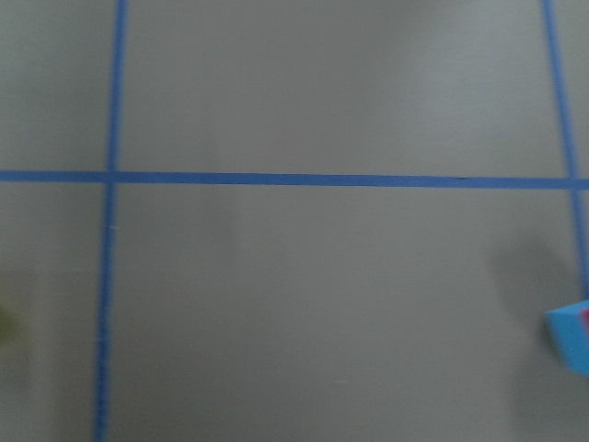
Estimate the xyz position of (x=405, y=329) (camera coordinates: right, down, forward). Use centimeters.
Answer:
(9.3, 8.9, 36.0)

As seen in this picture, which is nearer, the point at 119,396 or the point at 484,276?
the point at 119,396

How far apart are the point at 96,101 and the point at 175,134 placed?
76mm

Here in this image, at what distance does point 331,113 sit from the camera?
0.383 m

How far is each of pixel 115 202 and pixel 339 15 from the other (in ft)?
0.867

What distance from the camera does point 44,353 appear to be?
1.136 ft

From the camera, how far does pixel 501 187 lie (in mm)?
380

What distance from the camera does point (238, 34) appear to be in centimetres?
39.1

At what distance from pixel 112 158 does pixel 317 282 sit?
206mm

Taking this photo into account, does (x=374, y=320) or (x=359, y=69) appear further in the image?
(x=359, y=69)

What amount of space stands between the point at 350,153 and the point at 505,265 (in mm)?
166

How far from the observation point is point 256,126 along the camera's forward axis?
37.9 cm

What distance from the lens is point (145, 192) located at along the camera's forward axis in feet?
1.205

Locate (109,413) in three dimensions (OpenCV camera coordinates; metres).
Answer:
(-0.148, 0.153, 0.342)

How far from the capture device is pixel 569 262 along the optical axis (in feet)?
1.222

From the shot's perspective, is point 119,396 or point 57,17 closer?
point 119,396

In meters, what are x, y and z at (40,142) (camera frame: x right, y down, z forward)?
(-0.220, -0.070, 0.370)

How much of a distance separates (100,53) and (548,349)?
46.9 centimetres

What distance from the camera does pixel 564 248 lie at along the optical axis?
374 millimetres

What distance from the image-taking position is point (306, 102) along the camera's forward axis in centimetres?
38.4

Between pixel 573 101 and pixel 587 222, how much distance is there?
113mm
